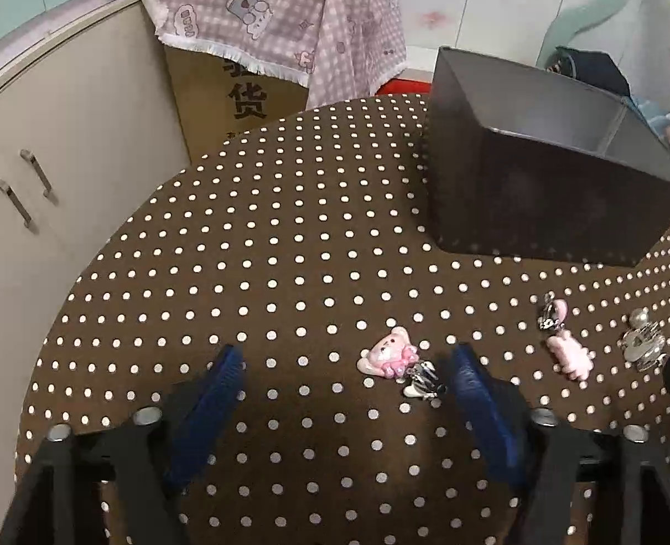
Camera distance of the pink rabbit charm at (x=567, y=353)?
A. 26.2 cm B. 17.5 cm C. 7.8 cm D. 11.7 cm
D
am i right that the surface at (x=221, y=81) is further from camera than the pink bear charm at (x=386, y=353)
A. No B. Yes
B
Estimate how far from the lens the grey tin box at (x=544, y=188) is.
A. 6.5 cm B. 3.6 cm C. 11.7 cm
C
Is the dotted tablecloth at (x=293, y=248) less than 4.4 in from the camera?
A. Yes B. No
B
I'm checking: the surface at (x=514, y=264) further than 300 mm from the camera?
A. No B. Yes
A
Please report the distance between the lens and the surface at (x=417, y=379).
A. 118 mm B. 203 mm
A
